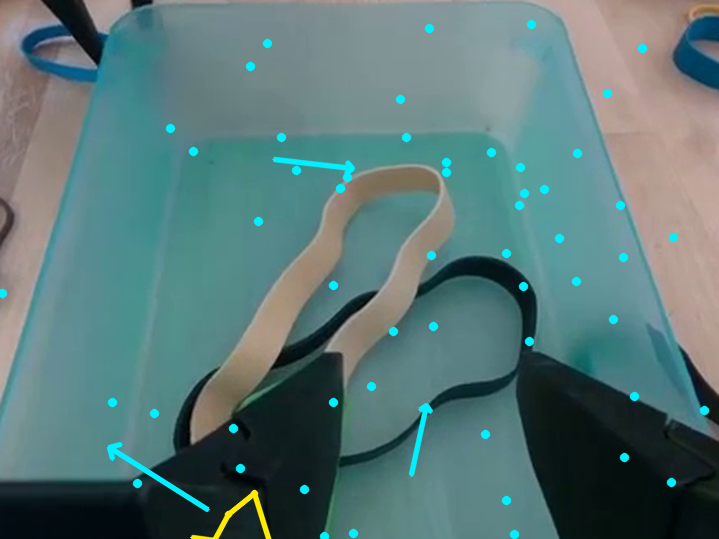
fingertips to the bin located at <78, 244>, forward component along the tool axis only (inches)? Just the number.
2.8

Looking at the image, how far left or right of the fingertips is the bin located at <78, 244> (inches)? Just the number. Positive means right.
-4.3

